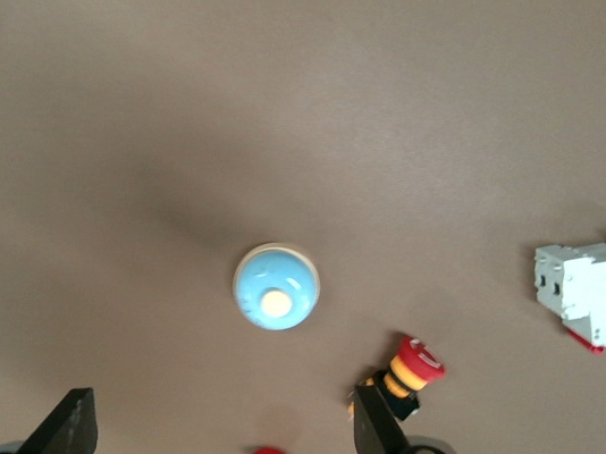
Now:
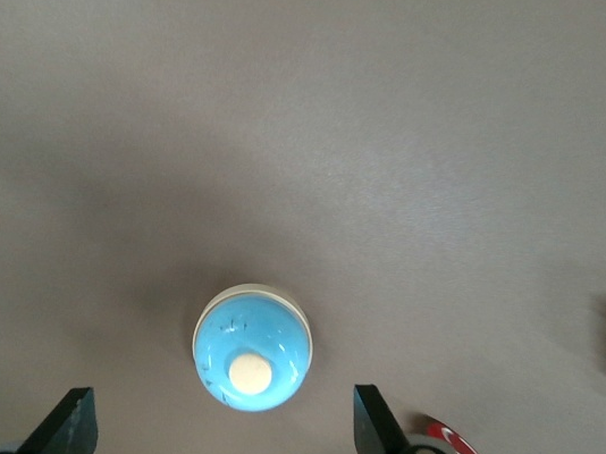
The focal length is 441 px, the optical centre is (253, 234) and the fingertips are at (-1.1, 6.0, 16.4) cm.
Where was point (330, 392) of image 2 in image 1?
[332, 317]
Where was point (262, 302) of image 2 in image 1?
[284, 256]
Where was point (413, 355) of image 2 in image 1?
[391, 290]
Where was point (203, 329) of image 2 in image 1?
[243, 275]
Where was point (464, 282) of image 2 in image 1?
[428, 236]
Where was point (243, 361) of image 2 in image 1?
[271, 296]
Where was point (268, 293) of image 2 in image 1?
[288, 249]
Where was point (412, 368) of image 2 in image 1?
[390, 299]
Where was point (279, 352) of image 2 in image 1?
[296, 289]
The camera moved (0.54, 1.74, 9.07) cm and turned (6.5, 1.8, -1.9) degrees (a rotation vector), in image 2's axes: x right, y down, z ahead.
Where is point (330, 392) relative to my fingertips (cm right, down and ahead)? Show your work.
Same point in image 1: (332, 317)
Lens distortion: small
With the camera's turn undone = (332, 317) rotated by (-6.5, -1.8, 1.9) degrees = (316, 372)
Parallax in y = 372 - 392 = -20 px
Pixels from centre = 372 - 234 = 138 px
Depth = (focal length · move down - pixels from centre · move ahead) / parallax = (441 · 1.74 - 138 · 9.07) / (-20) = (767.34 - 1251.66) / (-20) = -484.32 / (-20) = 24.2 cm
Right of the camera = (x - centre x) · depth / focal length = (330 - 253) · 24.2 / 441 = 4.2 cm
Down from the camera = (y - centre y) · depth / focal length = (392 - 234) · 24.2 / 441 = 8.7 cm
From the fingertips = (right, down, depth) - fingertips = (4.2, 8.7, 24.2) - (-1.1, 6.0, 16.4) = (5.3, 2.7, 7.8) cm
If I closed now, would that point be between the fingertips? no
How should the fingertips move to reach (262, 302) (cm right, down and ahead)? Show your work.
Same point in image 1: (284, 256)
Lens distortion: small
With the camera's turn undone = (284, 256) rotated by (-6.5, -1.8, 1.9) degrees = (269, 307)
Parallax in x = 269 - 262 = 7 px, too small to triangulate
Estimated depth ≈ 21.0 cm
Right of the camera = (x - centre x) · depth / focal length = (262 - 253) · 21.0 / 441 = 0.4 cm
Down from the camera = (y - centre y) · depth / focal length = (302 - 234) · 21.0 / 441 = 3.2 cm
From the fingertips = (right, down, depth) - fingertips = (0.4, 3.2, 21.0) - (-1.1, 6.0, 16.4) = (1.5, -2.8, 4.6) cm
If I closed now, would that point be between the fingertips? no
